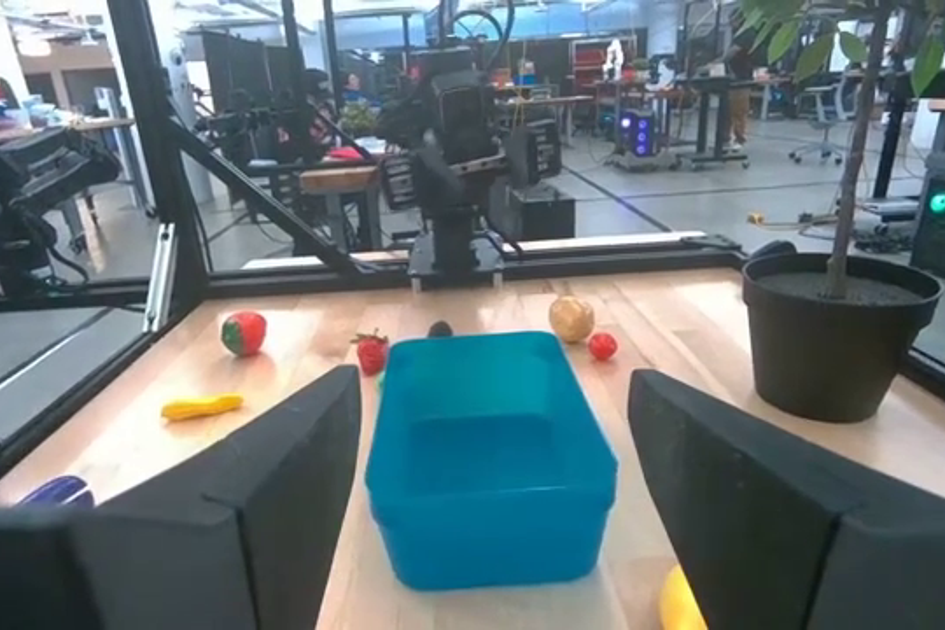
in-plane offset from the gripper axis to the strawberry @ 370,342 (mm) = left by 77 / down by 159
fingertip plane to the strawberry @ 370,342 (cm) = 40.1
